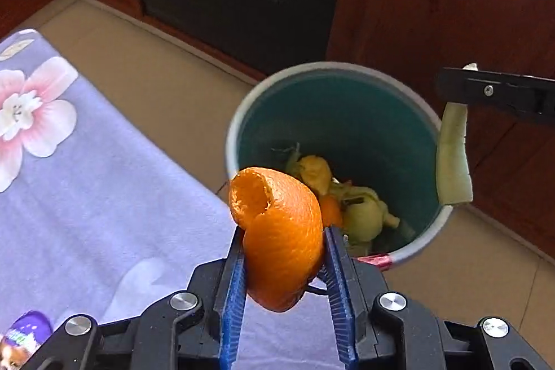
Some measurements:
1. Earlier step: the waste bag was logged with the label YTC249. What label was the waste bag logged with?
The waste bag was logged with the label YTC249.
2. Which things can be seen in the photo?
There is a gripper holding orange peel, a bin with scraps in it, a purple floral tablecloth, a pale green strip of peel held by another dark tool, and a purple wrapper.
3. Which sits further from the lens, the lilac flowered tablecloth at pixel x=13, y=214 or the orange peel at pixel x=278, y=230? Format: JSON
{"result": "lilac flowered tablecloth"}
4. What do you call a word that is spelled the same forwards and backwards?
It is called a palindrome.
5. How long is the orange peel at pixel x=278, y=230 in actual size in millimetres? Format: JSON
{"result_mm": 45}
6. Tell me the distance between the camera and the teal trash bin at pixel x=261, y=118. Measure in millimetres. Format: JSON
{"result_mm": 378}
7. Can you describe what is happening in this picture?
A gripper holds a piece of orange peel near a bin with food scraps in it, beside a table covered with a purple floral cloth.
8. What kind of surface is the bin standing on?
The bin is standing on a beige tiled floor.
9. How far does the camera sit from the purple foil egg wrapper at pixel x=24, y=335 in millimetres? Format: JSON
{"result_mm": 149}
